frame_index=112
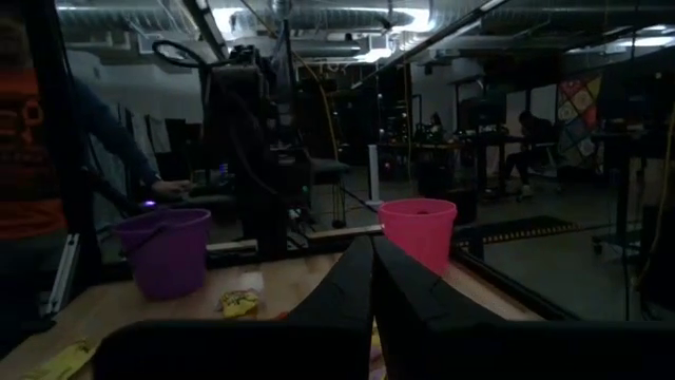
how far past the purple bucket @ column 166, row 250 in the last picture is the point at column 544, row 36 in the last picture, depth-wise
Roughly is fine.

roughly 479 cm

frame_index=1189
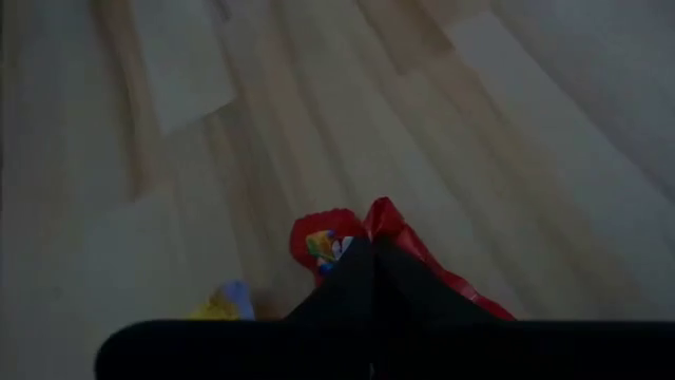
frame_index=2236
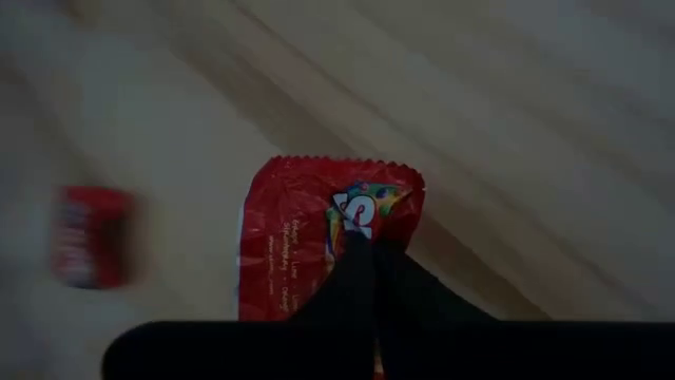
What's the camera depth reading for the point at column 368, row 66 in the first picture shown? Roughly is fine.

roughly 574 cm

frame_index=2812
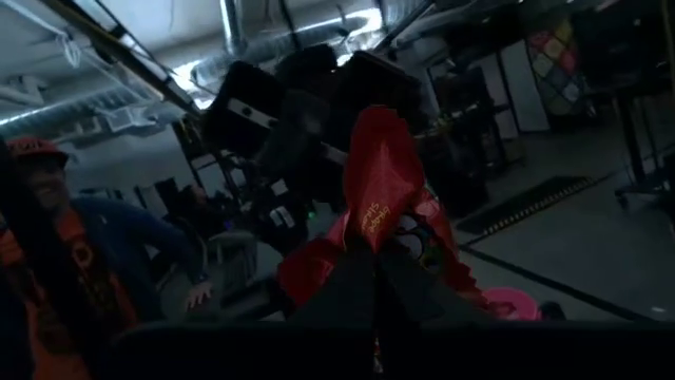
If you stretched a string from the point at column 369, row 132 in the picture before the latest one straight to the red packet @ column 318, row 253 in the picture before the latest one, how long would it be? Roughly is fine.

roughly 9 cm

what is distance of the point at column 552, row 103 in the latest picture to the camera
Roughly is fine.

roughly 521 cm

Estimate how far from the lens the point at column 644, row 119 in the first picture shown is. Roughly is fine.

roughly 232 cm

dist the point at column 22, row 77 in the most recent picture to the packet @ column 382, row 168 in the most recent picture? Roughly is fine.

roughly 497 cm

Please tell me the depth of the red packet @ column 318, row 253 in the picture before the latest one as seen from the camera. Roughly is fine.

roughly 11 cm

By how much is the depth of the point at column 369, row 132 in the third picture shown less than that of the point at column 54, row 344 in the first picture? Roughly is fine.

31 cm

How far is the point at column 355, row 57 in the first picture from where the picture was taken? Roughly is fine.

roughly 560 cm

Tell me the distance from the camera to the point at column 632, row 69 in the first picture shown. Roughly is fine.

roughly 242 cm

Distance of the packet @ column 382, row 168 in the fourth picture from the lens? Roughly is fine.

roughly 10 cm

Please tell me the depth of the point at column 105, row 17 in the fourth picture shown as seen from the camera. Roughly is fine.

roughly 195 cm

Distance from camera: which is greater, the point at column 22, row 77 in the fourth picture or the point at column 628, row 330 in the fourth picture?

the point at column 22, row 77 in the fourth picture

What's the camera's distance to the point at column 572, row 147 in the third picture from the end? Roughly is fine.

roughly 12 cm

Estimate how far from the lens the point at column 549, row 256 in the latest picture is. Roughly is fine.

roughly 247 cm

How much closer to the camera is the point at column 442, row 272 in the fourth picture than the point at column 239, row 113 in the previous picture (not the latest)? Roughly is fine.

11 cm

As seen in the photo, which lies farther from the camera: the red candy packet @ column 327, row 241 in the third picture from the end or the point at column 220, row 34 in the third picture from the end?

the point at column 220, row 34 in the third picture from the end

